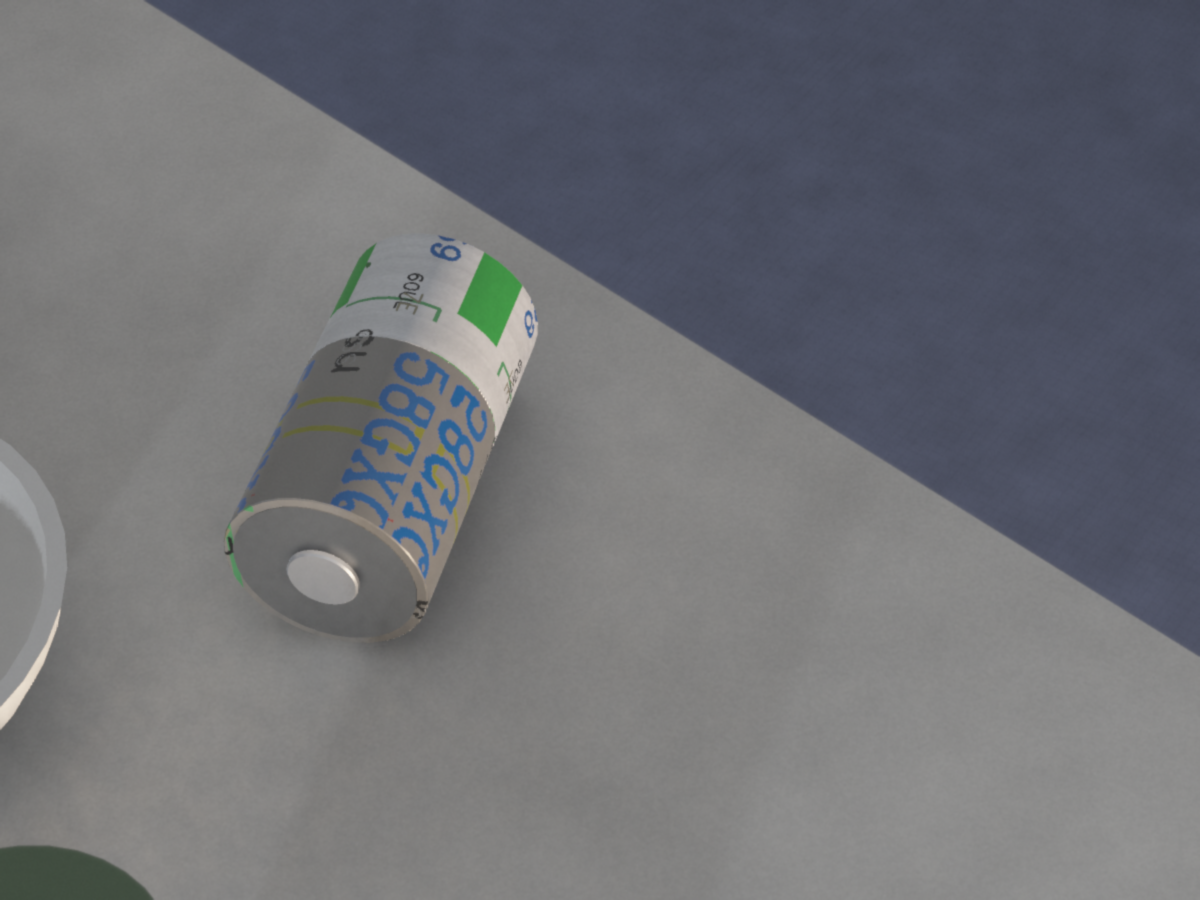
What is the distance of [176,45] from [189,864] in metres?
0.196

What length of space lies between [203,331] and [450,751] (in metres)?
0.105

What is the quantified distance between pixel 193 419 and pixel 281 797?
8.2 centimetres

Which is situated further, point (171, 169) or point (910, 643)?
point (171, 169)

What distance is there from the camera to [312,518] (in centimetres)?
38.2

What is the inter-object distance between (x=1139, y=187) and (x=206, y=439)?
209.7 centimetres

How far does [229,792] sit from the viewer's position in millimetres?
384

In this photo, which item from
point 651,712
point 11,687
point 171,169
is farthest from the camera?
point 171,169

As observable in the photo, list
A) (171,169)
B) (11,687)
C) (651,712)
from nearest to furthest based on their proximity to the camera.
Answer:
1. (11,687)
2. (651,712)
3. (171,169)

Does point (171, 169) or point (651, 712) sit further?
point (171, 169)

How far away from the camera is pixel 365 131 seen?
253.2 cm

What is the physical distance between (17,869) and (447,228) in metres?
0.256

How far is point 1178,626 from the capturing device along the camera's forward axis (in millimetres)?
2068

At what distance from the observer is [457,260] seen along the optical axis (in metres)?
0.416

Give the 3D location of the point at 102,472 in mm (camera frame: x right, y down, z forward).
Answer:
(-84, 4, 430)

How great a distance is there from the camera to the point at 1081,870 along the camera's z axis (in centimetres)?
36.9

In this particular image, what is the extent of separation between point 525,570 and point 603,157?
2102 millimetres

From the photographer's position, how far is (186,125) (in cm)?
49.2

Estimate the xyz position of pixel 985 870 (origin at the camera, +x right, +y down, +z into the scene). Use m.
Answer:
(0.056, 0.061, 0.370)

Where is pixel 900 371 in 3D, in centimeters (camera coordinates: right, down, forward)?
(26.8, -7.0, 227.7)

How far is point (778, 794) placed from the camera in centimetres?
38.0

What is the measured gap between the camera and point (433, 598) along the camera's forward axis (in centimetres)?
40.9
